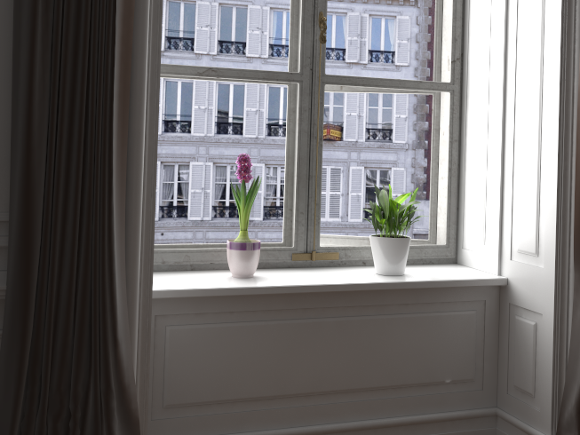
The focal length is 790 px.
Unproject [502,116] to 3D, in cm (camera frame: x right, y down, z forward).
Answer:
(88, -42, 320)

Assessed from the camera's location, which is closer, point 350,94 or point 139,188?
point 139,188

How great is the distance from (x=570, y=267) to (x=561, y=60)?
0.77 meters

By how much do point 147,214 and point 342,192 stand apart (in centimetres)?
403

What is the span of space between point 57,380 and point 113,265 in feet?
1.12

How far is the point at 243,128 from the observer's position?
241 inches

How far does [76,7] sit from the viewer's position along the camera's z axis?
2234 mm

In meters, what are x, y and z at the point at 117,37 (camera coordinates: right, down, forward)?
(-0.49, -0.52, 2.23)

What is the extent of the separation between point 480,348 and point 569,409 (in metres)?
0.50

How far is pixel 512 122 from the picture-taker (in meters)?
3.15

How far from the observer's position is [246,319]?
116 inches

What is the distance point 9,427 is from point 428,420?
1.63m

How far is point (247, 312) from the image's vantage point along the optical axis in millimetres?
2933

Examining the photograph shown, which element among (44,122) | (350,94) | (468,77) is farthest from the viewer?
(350,94)

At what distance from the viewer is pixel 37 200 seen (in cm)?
221

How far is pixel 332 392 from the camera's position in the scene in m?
3.07

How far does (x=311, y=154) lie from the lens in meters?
3.28

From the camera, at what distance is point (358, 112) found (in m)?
6.30

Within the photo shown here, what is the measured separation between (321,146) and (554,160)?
946mm

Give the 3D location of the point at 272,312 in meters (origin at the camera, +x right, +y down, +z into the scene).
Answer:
(-0.06, 0.35, 2.96)

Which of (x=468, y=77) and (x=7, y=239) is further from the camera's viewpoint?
(x=468, y=77)

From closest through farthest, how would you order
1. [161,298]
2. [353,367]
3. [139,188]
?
[139,188]
[161,298]
[353,367]

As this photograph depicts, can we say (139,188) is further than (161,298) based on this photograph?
No
